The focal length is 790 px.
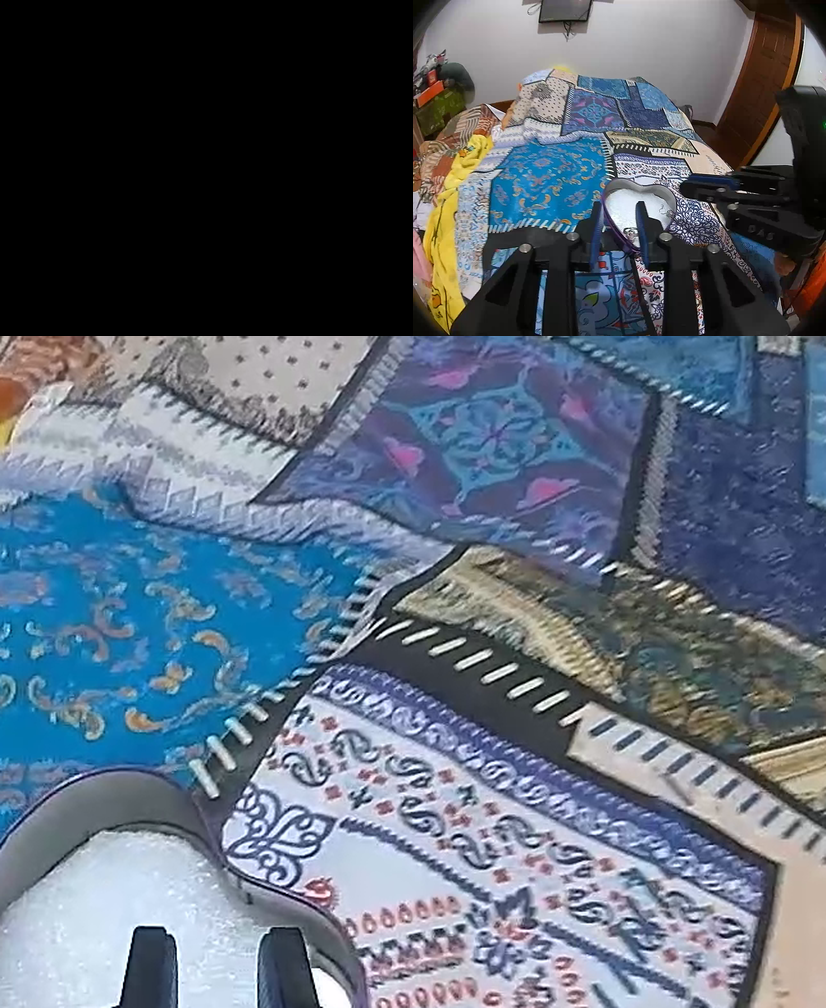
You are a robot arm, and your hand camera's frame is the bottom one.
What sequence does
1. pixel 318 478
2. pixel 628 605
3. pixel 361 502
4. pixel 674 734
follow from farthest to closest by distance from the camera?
1. pixel 318 478
2. pixel 361 502
3. pixel 628 605
4. pixel 674 734

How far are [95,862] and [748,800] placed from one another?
0.710 ft

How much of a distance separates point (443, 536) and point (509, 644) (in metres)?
0.143

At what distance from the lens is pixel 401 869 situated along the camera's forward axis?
0.217 meters

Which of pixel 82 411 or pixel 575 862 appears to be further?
pixel 82 411

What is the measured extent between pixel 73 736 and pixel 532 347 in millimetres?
459

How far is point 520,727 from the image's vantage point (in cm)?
26.4

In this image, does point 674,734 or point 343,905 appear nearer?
point 343,905

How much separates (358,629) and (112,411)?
32.7 cm

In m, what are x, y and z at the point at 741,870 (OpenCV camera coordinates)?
(0.113, 0.061, 0.243)

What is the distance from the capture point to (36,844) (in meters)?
0.182

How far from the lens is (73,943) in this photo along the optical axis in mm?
170

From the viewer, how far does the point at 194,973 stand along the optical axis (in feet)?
0.556

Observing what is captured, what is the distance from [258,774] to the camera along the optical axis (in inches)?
9.15

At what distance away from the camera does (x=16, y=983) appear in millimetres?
158

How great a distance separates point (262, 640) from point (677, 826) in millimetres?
166

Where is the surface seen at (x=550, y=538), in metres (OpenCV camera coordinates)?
(0.081, -0.075, 0.444)

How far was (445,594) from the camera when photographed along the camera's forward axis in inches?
12.78

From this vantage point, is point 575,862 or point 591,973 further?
point 575,862

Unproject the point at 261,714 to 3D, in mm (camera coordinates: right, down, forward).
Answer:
(-48, 14, 248)

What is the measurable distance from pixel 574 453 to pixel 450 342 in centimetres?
14.1

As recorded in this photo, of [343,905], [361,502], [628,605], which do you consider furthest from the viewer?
[361,502]

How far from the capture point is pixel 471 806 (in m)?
0.239
